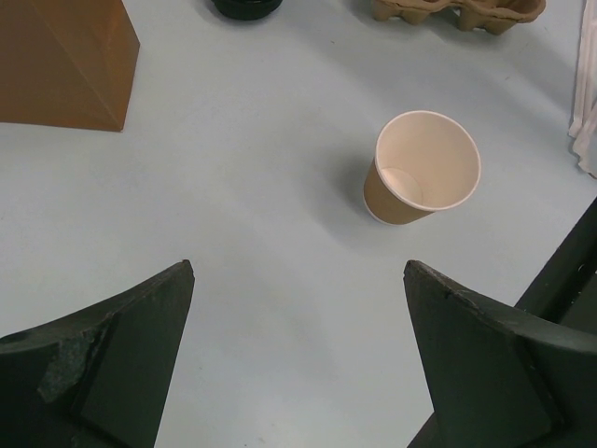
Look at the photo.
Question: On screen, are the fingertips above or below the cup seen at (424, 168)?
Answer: below

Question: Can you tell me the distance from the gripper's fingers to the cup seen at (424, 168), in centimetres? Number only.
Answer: 25.4

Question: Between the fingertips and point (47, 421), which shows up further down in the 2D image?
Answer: point (47, 421)

